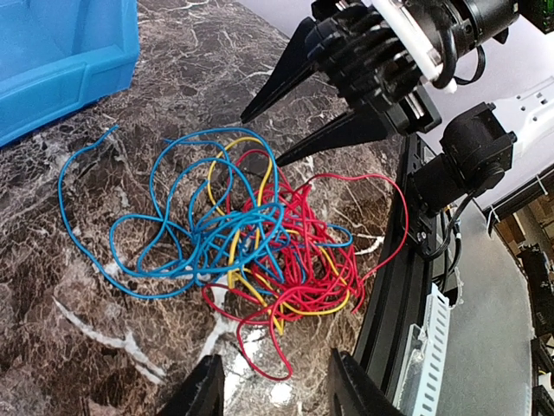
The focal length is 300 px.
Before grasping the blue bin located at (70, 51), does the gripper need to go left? Yep
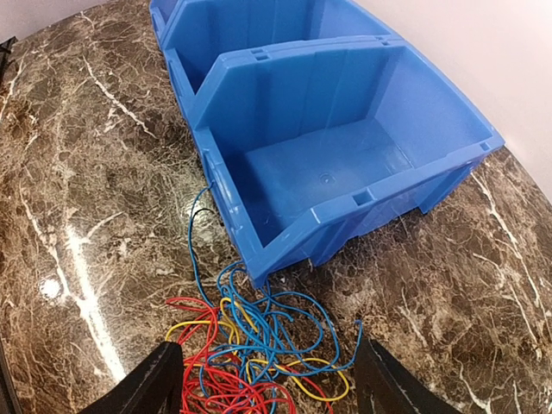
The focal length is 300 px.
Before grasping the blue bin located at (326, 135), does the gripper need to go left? Nope
